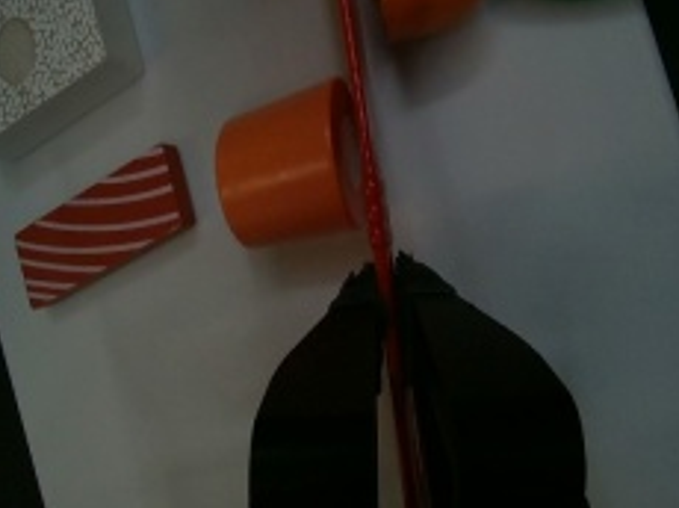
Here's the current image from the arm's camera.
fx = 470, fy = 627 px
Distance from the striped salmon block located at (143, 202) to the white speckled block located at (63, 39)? 0.053 m
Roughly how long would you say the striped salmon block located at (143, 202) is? 0.072 m
